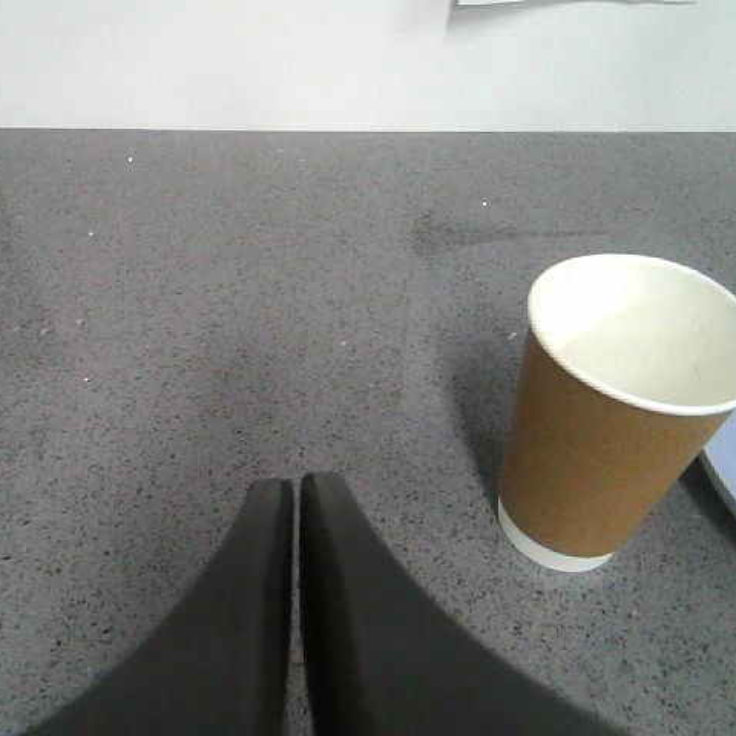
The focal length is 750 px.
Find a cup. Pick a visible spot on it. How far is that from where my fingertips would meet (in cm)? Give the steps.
Where the fingertips would meet: pixel (294, 522), depth ~ 12.0 cm
Cup: pixel (643, 351), depth ~ 33.1 cm
Ahead = object depth - fingertip depth = 33.1 - 12.0 = 21.1 cm
Right of the fingertips ~ 15.2 cm
Down from the fingertips ~ -2.3 cm
Total distance = sqrt(ahead**2 + right**2 + down**2) = sqrt(21.1**2 + 15.2**2 + (-2.3)**2) = 26.1 cm
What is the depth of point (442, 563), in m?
0.36
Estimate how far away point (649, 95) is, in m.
0.65
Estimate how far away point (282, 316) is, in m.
0.49
